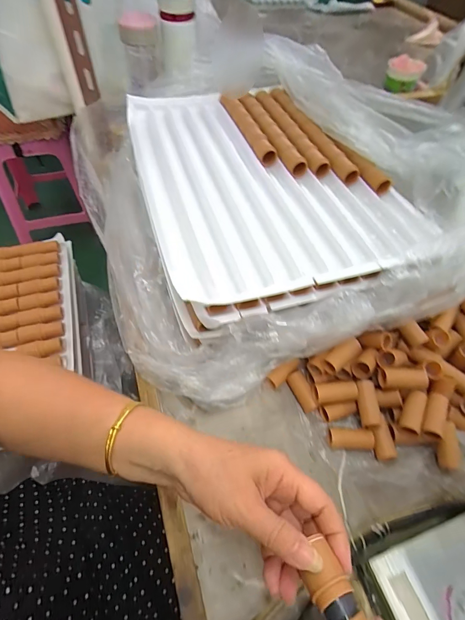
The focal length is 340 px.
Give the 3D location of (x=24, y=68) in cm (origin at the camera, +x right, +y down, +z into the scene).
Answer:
(-32.4, -37.7, 53.3)

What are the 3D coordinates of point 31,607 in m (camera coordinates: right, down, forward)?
(-0.157, 0.232, 0.267)

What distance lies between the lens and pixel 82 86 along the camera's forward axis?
0.580 metres

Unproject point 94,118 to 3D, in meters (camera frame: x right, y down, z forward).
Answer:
(-0.242, -0.336, 0.601)

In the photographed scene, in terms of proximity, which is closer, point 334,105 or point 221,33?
point 334,105

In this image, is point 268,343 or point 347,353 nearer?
point 268,343

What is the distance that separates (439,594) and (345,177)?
442 millimetres

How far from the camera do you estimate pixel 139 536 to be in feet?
1.317

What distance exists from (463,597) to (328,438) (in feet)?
0.515

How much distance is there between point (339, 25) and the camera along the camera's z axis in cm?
115.4

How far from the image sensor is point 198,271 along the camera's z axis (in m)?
0.371

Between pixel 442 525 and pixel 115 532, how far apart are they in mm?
332

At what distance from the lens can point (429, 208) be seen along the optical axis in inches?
15.99

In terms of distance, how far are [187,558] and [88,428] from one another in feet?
0.474

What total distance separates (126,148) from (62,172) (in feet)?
3.926

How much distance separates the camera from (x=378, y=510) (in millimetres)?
337

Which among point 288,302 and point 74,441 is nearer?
point 74,441

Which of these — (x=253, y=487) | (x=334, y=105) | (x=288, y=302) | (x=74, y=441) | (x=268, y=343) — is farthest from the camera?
(x=334, y=105)

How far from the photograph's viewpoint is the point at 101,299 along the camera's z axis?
2.439 ft

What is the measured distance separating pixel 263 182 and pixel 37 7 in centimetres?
43.9

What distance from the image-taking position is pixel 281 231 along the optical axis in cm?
41.9

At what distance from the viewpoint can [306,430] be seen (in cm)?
38.3

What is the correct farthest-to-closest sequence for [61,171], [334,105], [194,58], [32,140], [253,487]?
[61,171]
[32,140]
[194,58]
[334,105]
[253,487]
